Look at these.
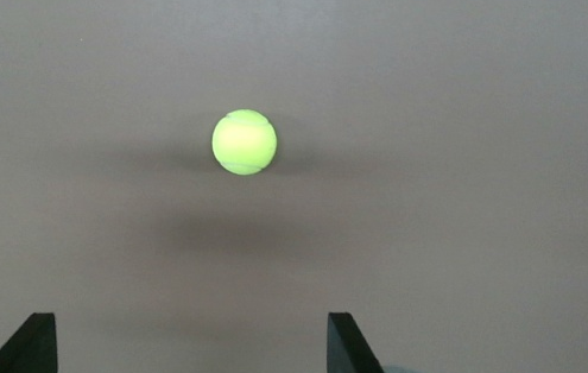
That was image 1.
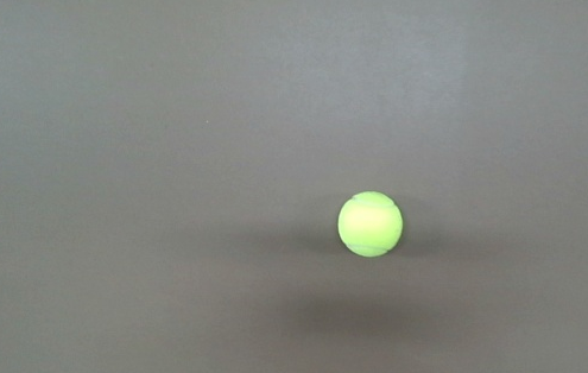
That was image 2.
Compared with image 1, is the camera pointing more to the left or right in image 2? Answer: left
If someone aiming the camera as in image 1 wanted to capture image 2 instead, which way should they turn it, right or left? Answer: left
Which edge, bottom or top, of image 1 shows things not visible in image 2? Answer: bottom
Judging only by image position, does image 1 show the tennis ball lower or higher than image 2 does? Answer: higher
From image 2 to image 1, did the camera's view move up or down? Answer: down
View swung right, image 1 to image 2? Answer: no
